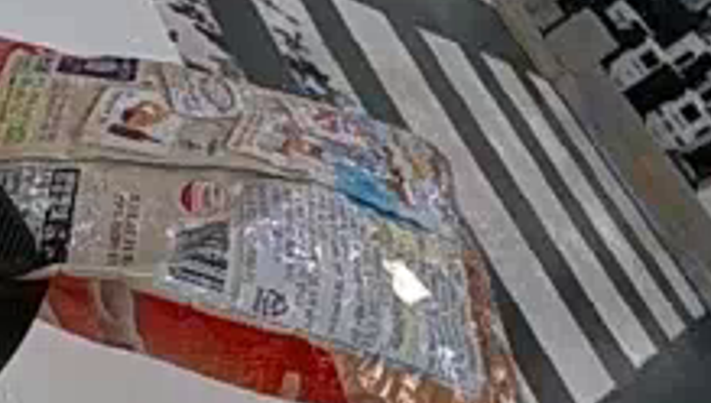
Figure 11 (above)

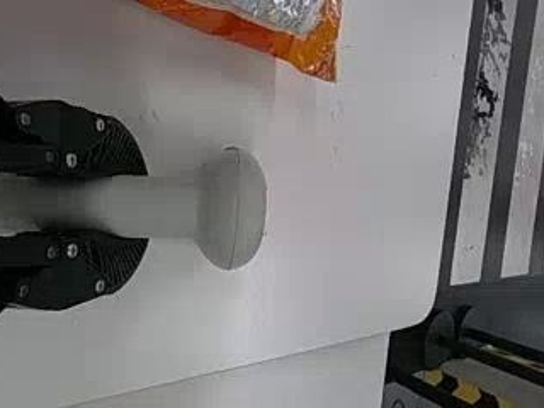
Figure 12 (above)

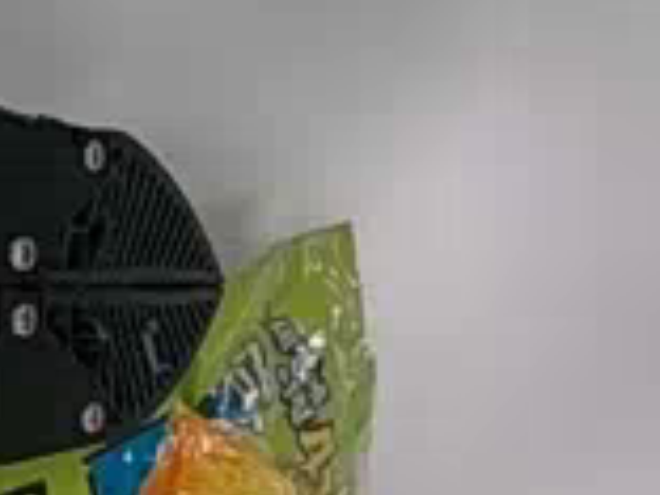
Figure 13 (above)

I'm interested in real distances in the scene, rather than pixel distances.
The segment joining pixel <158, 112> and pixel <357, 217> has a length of 0.07 meters.
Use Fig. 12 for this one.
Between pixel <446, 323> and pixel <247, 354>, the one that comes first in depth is pixel <247, 354>.
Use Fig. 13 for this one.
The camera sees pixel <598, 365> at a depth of 0.39 meters.
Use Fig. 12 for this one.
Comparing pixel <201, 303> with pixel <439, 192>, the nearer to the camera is pixel <201, 303>.
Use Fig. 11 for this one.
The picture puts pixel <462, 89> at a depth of 4.29 meters.
